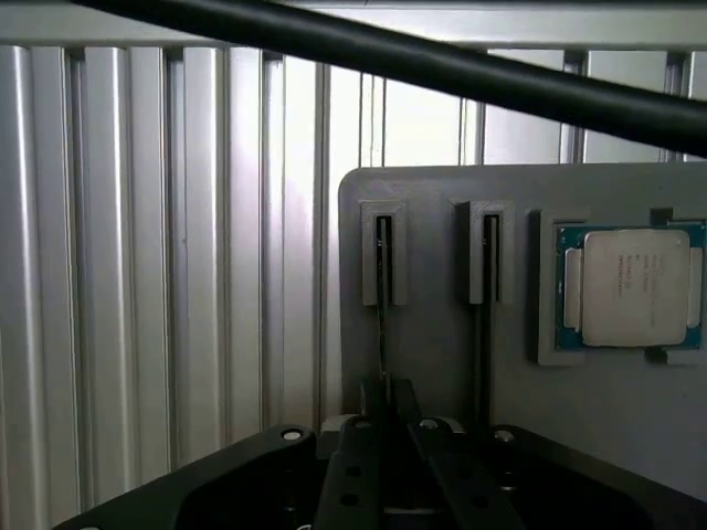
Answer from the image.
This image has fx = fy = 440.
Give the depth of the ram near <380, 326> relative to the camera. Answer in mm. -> 162
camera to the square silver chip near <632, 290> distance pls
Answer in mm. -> 154
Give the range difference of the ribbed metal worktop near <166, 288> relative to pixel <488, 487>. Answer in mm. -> 102
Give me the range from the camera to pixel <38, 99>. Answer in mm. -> 175
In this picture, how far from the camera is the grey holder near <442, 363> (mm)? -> 171
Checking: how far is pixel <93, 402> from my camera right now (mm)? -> 185
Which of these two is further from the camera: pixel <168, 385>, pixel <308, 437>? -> pixel <168, 385>
